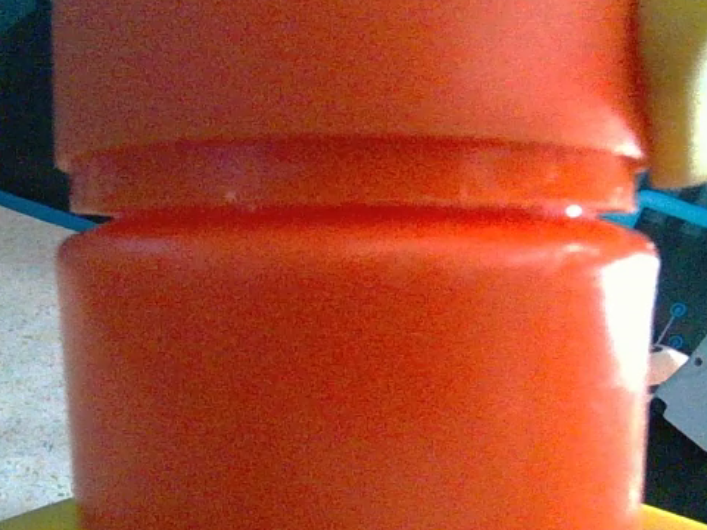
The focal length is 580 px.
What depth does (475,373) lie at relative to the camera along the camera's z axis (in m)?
0.046

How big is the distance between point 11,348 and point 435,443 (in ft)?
1.640

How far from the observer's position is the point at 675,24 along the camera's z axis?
0.044 m

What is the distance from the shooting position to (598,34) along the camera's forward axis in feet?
0.148

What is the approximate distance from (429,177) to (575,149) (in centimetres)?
1.2

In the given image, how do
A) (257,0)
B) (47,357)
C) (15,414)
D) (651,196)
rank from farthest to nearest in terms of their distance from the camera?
(651,196) → (47,357) → (15,414) → (257,0)

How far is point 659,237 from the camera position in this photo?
644 mm

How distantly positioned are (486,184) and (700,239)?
0.699m

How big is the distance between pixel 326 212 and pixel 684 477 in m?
0.388

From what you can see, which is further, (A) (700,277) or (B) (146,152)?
(A) (700,277)

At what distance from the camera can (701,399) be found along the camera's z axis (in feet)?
1.138

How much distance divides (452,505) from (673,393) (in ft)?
1.236

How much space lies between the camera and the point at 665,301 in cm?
66.6

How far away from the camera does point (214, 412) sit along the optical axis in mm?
46

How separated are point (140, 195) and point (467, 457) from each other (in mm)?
36

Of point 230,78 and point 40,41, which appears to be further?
point 40,41

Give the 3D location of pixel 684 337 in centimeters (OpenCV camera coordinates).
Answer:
(39.2, 8.7, 67.6)

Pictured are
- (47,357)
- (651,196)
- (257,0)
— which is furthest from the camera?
(651,196)

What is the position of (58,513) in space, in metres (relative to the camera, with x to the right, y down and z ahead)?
(-0.037, 0.031, 0.070)

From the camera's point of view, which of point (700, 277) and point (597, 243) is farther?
point (700, 277)

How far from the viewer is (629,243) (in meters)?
0.052

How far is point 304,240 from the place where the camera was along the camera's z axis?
45 mm

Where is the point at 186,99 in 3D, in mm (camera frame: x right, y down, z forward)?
(-13, -13, 46)
